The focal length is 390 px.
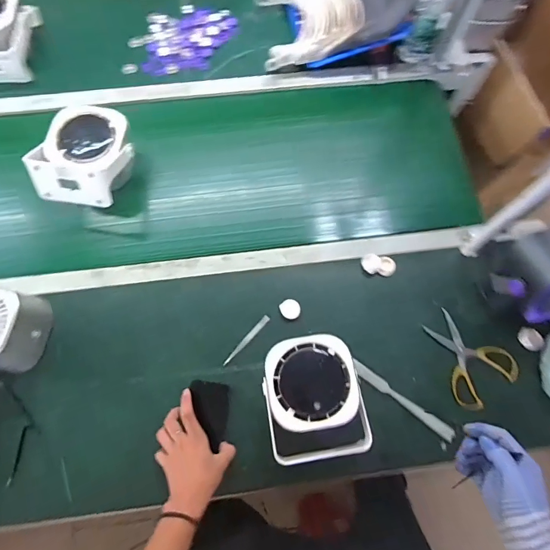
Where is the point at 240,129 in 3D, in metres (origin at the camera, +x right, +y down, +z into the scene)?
(-0.096, -0.408, 1.093)

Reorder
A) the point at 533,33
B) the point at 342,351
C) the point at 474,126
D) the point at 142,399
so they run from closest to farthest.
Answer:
the point at 342,351, the point at 142,399, the point at 474,126, the point at 533,33

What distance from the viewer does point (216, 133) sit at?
1088 millimetres

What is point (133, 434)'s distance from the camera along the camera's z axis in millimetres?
693

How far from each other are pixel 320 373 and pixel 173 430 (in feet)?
0.844

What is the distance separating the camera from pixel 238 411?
28.37 inches

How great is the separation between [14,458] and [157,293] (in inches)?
14.45

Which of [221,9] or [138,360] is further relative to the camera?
[221,9]

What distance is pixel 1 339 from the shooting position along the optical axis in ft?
2.124

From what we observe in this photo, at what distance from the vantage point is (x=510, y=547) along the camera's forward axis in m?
0.435

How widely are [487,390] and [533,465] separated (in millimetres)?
375

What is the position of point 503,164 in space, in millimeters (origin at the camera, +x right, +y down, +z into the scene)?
(656, -316, 1123)

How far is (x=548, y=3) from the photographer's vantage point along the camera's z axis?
132.4cm

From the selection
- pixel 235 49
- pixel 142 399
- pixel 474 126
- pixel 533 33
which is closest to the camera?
pixel 142 399

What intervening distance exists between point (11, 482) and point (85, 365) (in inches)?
8.61

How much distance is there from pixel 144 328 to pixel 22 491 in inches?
12.93

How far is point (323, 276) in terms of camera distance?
80.4cm

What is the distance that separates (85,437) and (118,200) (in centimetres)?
50.9

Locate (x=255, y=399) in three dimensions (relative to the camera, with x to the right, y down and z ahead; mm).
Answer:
(-38, 234, 734)

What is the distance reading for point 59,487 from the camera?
0.656m

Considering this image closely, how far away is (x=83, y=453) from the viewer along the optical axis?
674 millimetres

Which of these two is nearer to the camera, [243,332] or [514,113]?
[243,332]
